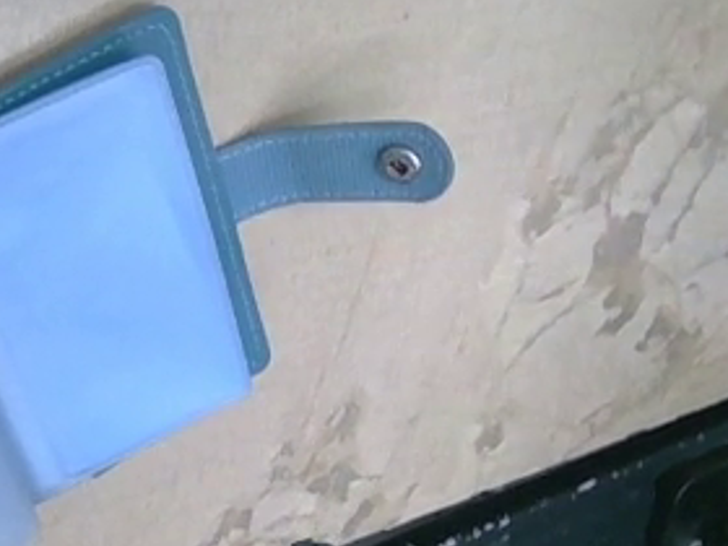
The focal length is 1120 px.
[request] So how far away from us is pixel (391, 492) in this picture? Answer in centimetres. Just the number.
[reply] 37.2
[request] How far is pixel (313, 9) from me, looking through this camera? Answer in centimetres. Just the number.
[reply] 27.3
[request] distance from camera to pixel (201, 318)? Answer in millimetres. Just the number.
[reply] 265
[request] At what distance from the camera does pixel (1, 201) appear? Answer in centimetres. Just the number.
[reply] 22.5
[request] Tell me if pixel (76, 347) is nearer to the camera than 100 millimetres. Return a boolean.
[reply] false
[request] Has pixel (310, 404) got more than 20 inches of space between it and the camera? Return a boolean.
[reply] false
